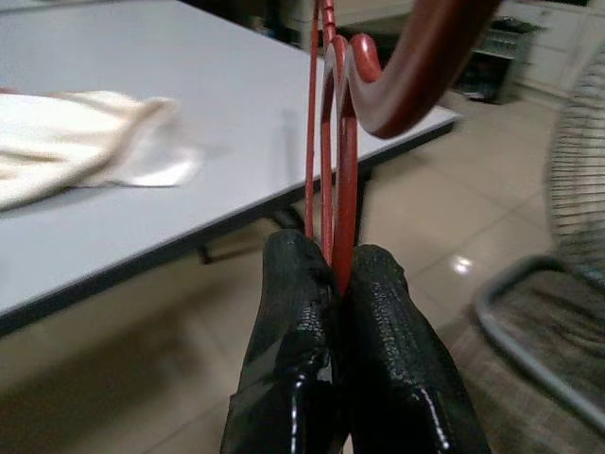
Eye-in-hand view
In the depth comparison of the spot at (313, 254) and the spot at (466, 408), the closer one is the spot at (466, 408).
Compared with the spot at (80, 115), the spot at (582, 419) is farther from the lens by 17.5 cm.
The straight-line distance between the spot at (271, 116) and the spot at (231, 167) is 8.8 cm.
